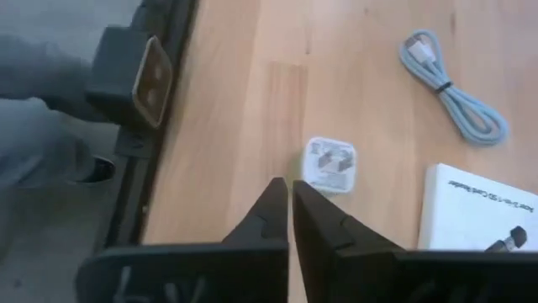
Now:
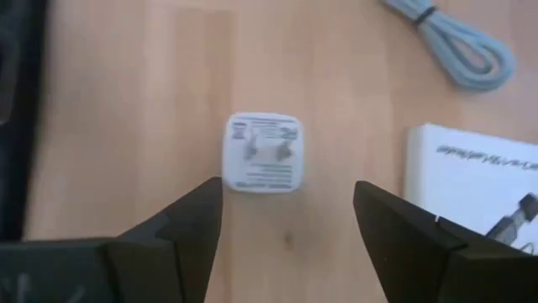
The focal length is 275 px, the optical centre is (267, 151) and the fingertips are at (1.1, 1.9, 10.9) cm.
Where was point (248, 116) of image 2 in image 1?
[322, 140]
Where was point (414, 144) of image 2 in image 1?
[431, 176]
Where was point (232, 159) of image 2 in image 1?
[309, 166]
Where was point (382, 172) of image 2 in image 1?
[407, 193]
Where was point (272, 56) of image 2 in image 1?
[332, 103]
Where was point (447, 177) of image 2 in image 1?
[455, 203]
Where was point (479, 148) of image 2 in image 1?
[480, 187]
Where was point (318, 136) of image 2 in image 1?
[365, 160]
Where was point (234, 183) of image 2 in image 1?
[310, 182]
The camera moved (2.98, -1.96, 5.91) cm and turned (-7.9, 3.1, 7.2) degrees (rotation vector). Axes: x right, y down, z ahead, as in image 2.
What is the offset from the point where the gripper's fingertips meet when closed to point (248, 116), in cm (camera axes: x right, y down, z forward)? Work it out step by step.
Same point in image 1: (322, 140)
Lens distortion: small
Without the rotation = (322, 140) rotated by (7.9, -3.1, -7.2) degrees = (303, 96)
Shift in x = 303 - 248 = 55 px
Pixels from centre = 303 - 267 = 36 px
Depth = (focal length * move right - pixels from centre * move ahead) / shift = (275 * 2.98 - 36 * 5.91) / 55 = (819.5 - 212.76) / 55 = 606.74 / 55 = 11.0 cm
Right of the camera = (x - centre x) * depth / focal length = (248 - 267) * 11.0 / 275 = -0.8 cm
Down from the camera = (y - centre y) * depth / focal length = (116 - 151) * 11.0 / 275 = -1.4 cm
From the fingertips = (right, down, depth) - fingertips = (-0.8, -1.4, 11.0) - (1.1, 1.9, 10.9) = (-1.9, -3.3, 0.1) cm
Between the fingers? no
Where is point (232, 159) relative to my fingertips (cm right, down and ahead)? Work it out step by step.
Same point in image 1: (309, 166)
Lens distortion: small
Without the rotation = (309, 166) rotated by (7.9, -3.1, -7.2) degrees = (293, 124)
Shift in x = 293 - 232 = 61 px
Pixels from centre = 293 - 267 = 26 px
Depth = (focal length * move right - pixels from centre * move ahead) / shift = (275 * 2.98 - 26 * 5.91) / 61 = (819.5 - 153.66) / 61 = 665.84 / 61 = 10.9 cm
Right of the camera = (x - centre x) * depth / focal length = (232 - 267) * 10.9 / 275 = -1.4 cm
Down from the camera = (y - centre y) * depth / focal length = (159 - 151) * 10.9 / 275 = 0.3 cm
From the fingertips = (right, down, depth) - fingertips = (-1.4, 0.3, 10.9) - (1.1, 1.9, 10.9) = (-2.5, -1.6, 0.0) cm
Between the fingers? maybe
